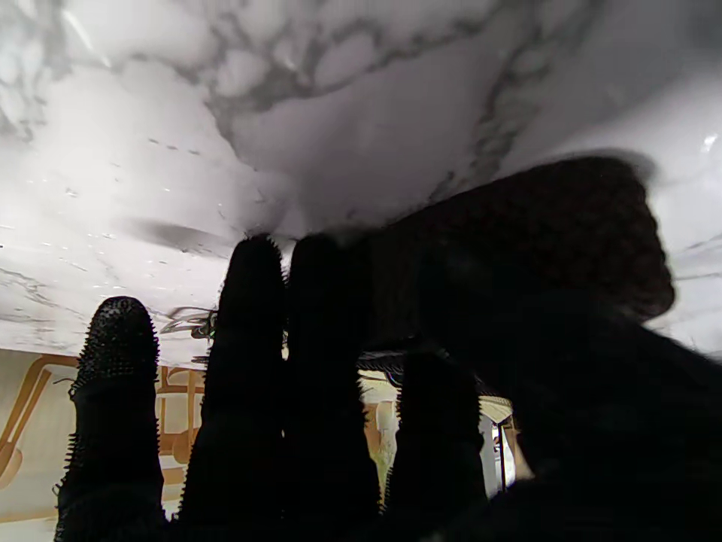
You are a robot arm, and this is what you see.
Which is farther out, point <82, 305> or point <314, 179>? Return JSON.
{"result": "point <82, 305>"}

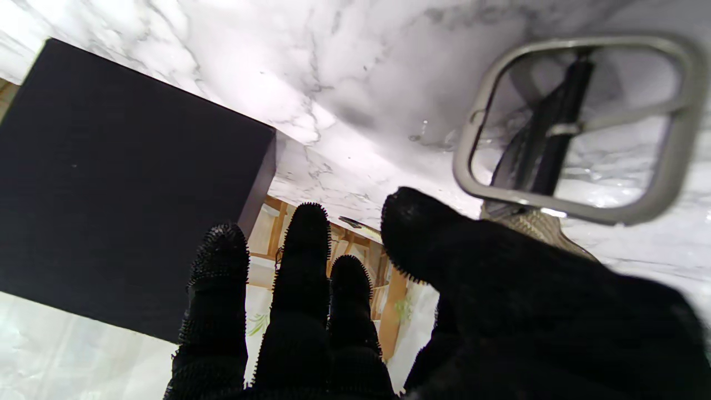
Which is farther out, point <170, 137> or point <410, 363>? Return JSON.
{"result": "point <410, 363>"}

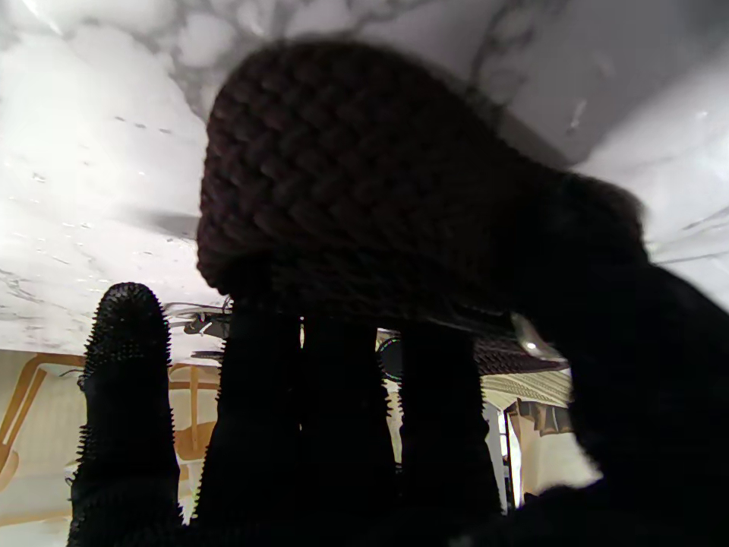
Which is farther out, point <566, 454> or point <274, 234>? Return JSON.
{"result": "point <566, 454>"}

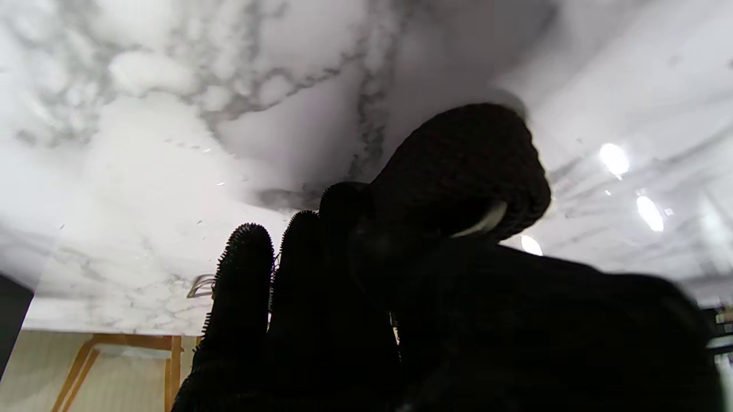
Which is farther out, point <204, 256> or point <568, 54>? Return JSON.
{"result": "point <204, 256>"}

